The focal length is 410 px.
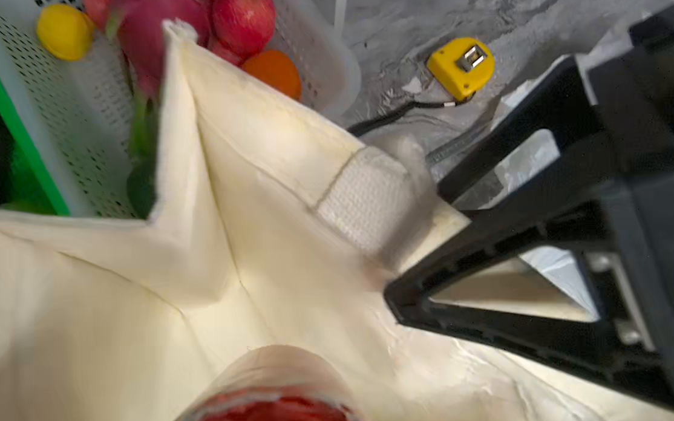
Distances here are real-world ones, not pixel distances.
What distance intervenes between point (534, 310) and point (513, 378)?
53 mm

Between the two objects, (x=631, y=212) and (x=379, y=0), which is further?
(x=379, y=0)

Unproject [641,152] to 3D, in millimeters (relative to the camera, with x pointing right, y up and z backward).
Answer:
(61, 10, -96)

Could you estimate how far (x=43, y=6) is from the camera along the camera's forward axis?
425 millimetres

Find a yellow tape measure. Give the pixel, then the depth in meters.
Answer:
(458, 68), 0.463 meters

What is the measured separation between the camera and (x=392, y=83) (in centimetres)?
48.0

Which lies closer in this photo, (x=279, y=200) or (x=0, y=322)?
(x=0, y=322)

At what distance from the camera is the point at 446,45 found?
472 mm

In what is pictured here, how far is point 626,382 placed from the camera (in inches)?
4.70

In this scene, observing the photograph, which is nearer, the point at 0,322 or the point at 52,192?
the point at 0,322

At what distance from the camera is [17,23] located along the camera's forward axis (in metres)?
0.40

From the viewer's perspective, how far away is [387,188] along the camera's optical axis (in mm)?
154

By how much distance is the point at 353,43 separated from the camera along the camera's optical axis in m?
0.49

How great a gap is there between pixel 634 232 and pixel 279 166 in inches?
4.33

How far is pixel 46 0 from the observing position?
42.4 centimetres

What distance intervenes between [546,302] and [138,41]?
0.37m

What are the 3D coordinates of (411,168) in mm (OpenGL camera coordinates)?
(24, 13, -150)

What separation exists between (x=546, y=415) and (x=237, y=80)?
18.2cm
